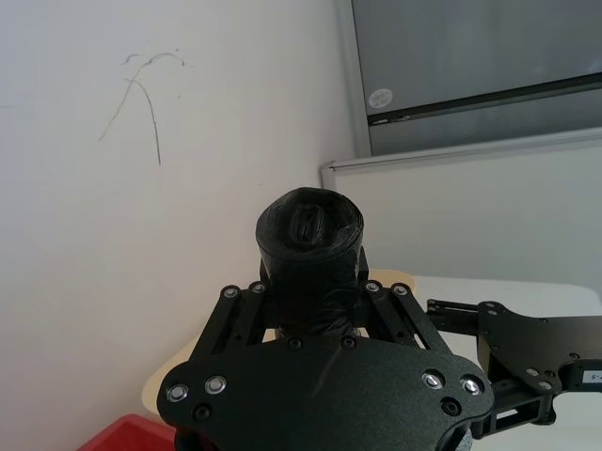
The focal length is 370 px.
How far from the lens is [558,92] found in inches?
31.13

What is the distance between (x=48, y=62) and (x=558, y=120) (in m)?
0.934

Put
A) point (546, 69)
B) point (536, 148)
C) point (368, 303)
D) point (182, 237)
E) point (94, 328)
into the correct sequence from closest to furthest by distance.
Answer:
point (368, 303) → point (94, 328) → point (182, 237) → point (536, 148) → point (546, 69)

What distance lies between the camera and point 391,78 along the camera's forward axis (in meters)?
0.912

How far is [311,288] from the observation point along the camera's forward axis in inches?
6.05

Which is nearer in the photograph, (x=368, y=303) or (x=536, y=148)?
(x=368, y=303)

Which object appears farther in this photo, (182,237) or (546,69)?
(546,69)

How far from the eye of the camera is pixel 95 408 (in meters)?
0.398

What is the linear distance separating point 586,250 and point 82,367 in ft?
2.703

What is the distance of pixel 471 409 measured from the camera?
4.00 inches

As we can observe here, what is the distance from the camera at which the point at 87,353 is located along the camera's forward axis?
1.271 ft

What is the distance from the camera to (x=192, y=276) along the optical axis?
20.27 inches

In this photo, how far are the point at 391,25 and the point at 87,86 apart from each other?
74.6 centimetres

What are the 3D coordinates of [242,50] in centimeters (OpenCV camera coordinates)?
(-9.1, -27.8, 57.9)

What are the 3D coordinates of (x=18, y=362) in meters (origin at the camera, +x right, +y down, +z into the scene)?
(-0.256, 0.123, 0.333)

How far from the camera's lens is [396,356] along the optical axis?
0.379 feet

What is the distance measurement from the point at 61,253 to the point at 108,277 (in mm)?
59

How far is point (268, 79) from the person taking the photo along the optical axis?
647 mm

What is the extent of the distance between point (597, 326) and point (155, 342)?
1.460ft

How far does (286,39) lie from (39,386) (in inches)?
25.52

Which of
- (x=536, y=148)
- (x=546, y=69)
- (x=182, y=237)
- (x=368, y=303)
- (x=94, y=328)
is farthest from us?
(x=546, y=69)

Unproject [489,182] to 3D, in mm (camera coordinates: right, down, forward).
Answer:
(367, -86, 713)

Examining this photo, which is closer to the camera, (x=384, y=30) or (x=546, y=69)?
(x=546, y=69)
